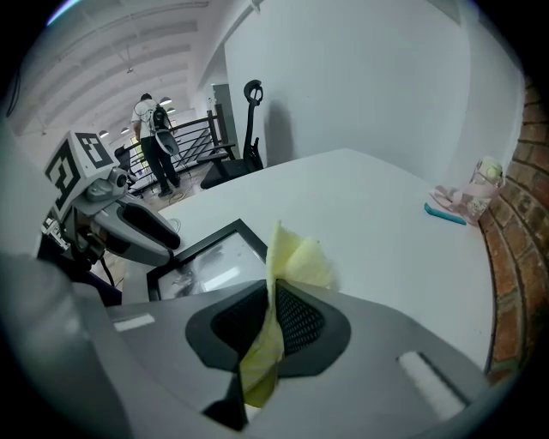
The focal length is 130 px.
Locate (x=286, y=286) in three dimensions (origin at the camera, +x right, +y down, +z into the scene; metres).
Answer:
(0.011, 0.055, 0.093)

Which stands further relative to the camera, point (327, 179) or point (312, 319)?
point (327, 179)

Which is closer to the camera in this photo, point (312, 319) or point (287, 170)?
point (312, 319)

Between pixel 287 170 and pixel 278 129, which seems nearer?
pixel 287 170

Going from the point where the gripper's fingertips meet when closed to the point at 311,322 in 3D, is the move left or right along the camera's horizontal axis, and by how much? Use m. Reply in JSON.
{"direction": "right", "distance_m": 0.029}

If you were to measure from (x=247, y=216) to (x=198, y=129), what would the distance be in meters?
4.036

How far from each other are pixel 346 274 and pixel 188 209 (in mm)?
288

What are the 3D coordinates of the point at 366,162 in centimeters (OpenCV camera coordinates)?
(33.0, -18.9, 37.4)

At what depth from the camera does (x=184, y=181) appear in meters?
2.244

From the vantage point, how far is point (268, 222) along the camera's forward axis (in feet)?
0.633

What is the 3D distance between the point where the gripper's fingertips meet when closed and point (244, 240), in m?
0.064

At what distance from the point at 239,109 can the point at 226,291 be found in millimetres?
2153

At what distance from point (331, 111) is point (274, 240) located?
870 mm

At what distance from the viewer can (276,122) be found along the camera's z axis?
3.452 feet

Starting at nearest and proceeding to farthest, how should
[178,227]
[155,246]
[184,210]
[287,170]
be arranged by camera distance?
1. [155,246]
2. [178,227]
3. [184,210]
4. [287,170]

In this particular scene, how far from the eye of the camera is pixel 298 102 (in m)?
0.750

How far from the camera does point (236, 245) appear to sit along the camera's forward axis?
15.5 centimetres

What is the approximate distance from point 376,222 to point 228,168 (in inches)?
48.98

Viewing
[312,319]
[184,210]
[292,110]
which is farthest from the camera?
[292,110]

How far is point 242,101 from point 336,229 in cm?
200.3

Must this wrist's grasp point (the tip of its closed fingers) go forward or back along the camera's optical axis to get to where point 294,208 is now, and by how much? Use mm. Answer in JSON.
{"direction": "forward", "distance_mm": 107}

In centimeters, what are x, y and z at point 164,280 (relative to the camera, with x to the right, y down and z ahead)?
(-13.2, 7.9, 12.1)

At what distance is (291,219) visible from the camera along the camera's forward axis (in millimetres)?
194

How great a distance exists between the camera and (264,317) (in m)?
0.097

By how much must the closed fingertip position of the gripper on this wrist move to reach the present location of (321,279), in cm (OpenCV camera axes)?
(5.6, 1.1, 1.1)

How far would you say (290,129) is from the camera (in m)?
0.950

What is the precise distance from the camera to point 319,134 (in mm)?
748
